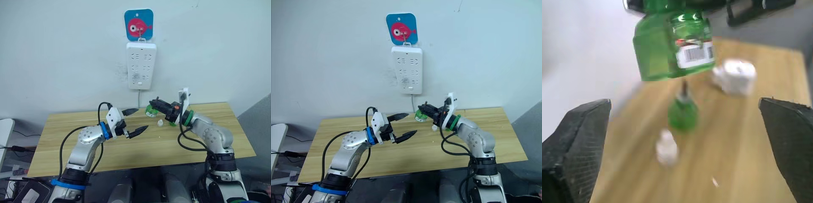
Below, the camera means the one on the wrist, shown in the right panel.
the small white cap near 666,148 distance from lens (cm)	28.9
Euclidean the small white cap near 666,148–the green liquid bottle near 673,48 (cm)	20.7
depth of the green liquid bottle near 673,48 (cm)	10.1
